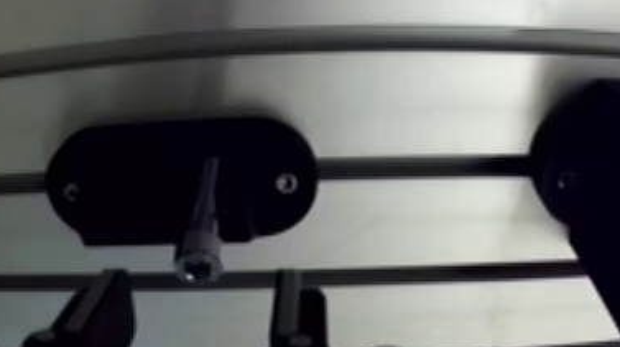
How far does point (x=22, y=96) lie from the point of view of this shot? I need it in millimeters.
About 221 mm from the camera.

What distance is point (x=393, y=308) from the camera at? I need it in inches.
It's 10.4 in away.

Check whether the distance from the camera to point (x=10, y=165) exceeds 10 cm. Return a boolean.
True

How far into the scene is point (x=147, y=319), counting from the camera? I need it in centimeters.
Approximately 26.9 cm.

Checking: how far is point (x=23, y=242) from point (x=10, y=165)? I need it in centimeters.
About 3.7 cm apart.

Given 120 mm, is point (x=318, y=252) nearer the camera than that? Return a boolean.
False

